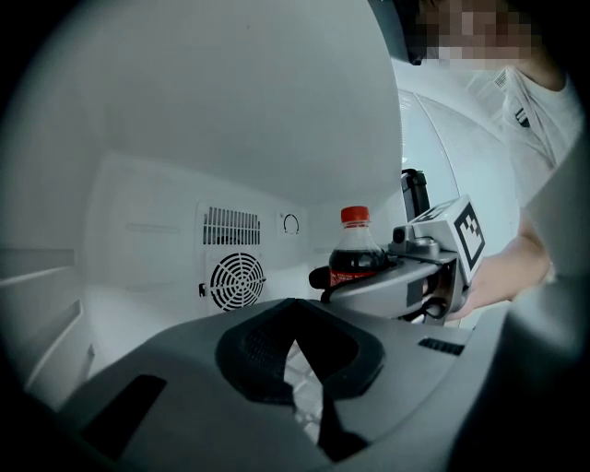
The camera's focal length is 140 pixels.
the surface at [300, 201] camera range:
0.268 meters
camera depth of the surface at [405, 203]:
0.215 meters
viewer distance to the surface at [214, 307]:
0.141 meters
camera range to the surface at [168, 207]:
0.113 meters
